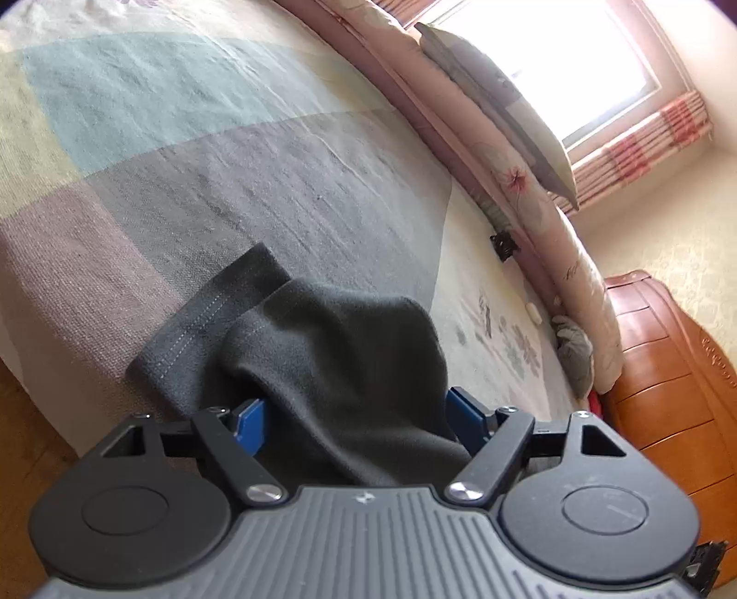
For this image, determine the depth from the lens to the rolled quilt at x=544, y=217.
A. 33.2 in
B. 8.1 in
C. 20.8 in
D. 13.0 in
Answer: A. 33.2 in
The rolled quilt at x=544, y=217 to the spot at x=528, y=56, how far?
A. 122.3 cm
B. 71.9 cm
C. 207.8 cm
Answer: C. 207.8 cm
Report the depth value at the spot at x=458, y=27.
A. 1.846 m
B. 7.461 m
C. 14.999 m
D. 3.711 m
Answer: A. 1.846 m
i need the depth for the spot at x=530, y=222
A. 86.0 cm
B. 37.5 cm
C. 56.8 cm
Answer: A. 86.0 cm
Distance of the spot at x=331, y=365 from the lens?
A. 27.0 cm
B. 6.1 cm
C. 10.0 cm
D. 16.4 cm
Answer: D. 16.4 cm
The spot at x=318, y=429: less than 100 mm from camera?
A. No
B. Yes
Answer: A. No
